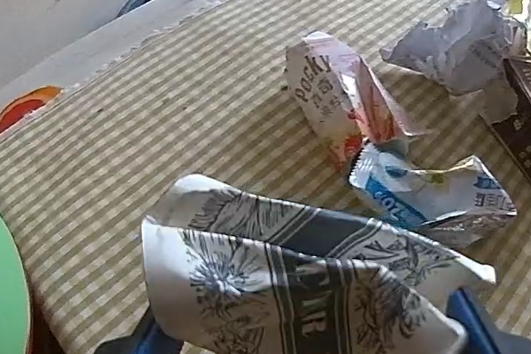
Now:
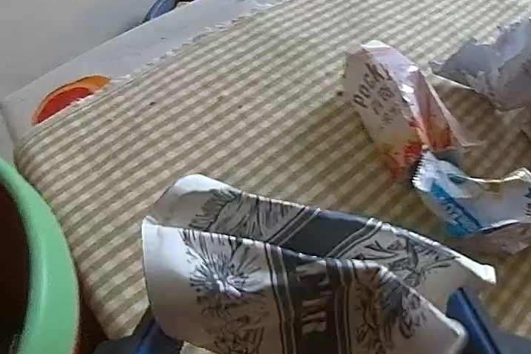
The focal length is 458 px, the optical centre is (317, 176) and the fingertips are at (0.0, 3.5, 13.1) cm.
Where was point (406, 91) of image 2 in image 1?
[347, 82]
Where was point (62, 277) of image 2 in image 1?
[11, 290]
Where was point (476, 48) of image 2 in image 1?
[424, 32]
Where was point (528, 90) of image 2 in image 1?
[479, 73]
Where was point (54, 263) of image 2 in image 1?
[3, 276]
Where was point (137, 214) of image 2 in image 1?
[83, 223]
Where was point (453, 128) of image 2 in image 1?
[397, 117]
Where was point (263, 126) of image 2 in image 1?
[206, 127]
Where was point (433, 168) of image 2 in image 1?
[371, 161]
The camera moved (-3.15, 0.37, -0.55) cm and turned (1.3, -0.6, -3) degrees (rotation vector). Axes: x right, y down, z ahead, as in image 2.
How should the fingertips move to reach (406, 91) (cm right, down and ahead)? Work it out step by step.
Match in image 1: (347, 82)
Lens distortion: small
Without the rotation = (347, 82) rotated by (-1.3, 0.6, 3) degrees = (356, 95)
Shift in x = 356 - 406 = -50 px
Pixels from centre = 356 - 317 = 39 px
Depth = (focal length * move right - pixels from centre * move ahead) / shift = (458 * (-3.15) - 39 * (-0.55)) / (-50) = (-1442.7 - (-21.45)) / (-50) = -1421.25 / (-50) = 28.4 cm
Right of the camera ≈ 5.7 cm
Down from the camera ≈ -5.4 cm
From the fingertips = (right, down, depth) - fingertips = (5.7, -5.4, 28.4) - (0.0, 3.5, 13.1) = (5.7, -8.9, 15.3) cm
Between the fingers? no
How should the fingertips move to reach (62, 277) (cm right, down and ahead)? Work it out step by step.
Match in image 1: (11, 290)
Lens distortion: too large to triangulate
Estimated depth ≈ 19.7 cm
Right of the camera ≈ -12.6 cm
Down from the camera ≈ 5.0 cm
From the fingertips = (right, down, depth) - fingertips = (-12.6, 5.0, 19.7) - (0.0, 3.5, 13.1) = (-12.6, 1.5, 6.6) cm
Between the fingers? no
